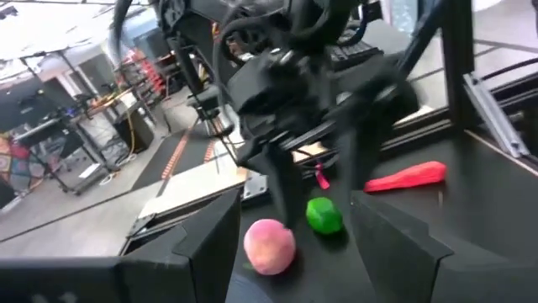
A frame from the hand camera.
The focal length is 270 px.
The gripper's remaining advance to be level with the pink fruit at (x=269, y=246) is 21.0 cm.
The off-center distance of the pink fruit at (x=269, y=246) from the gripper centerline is 1.4 cm left.
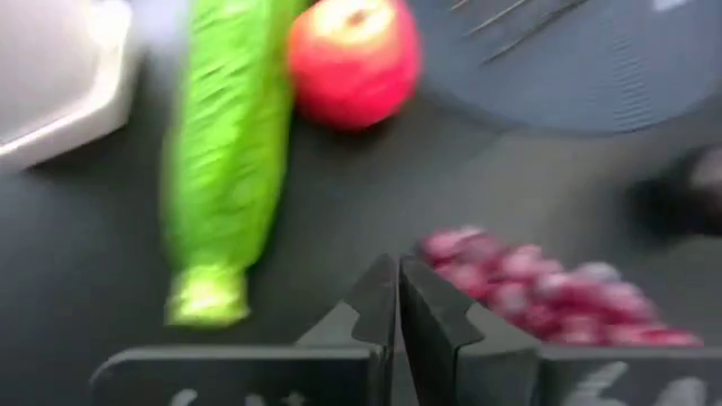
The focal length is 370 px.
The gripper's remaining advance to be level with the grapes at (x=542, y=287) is 6.3 cm.
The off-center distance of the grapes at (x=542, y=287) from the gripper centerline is 8.0 cm right.
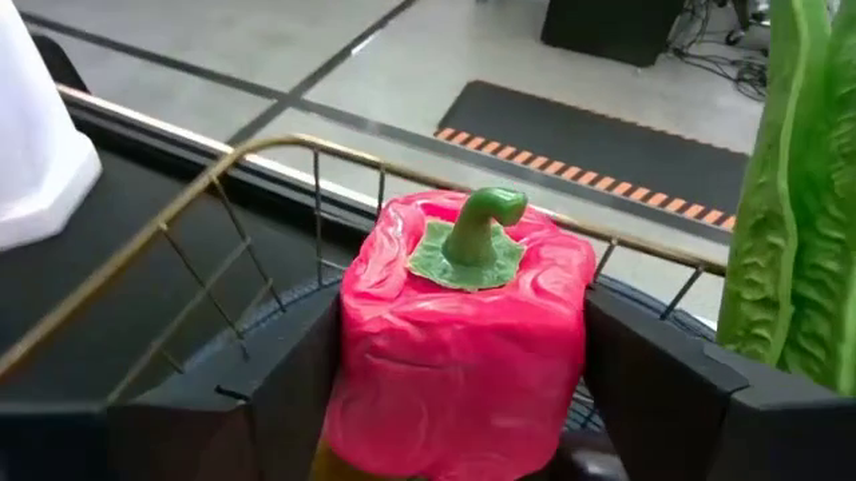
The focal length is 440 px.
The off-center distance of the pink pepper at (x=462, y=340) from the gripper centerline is 0.3 cm left.
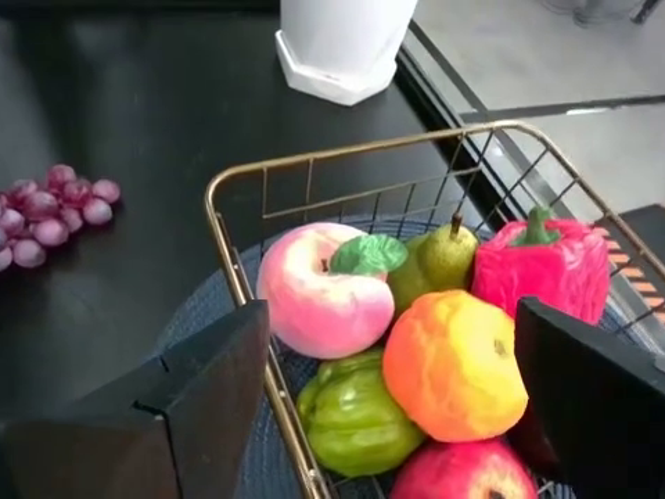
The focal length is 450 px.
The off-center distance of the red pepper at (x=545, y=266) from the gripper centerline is 8.4 cm right.
